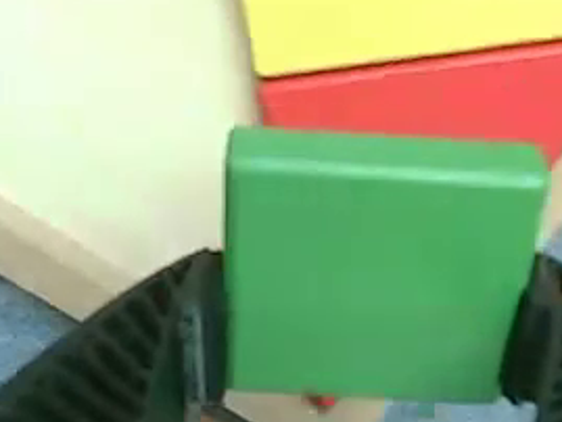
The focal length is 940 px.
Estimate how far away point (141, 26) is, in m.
0.159
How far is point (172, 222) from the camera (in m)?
0.173
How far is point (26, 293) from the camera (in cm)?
18.4
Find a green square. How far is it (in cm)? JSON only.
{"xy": [379, 251], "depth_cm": 11.6}
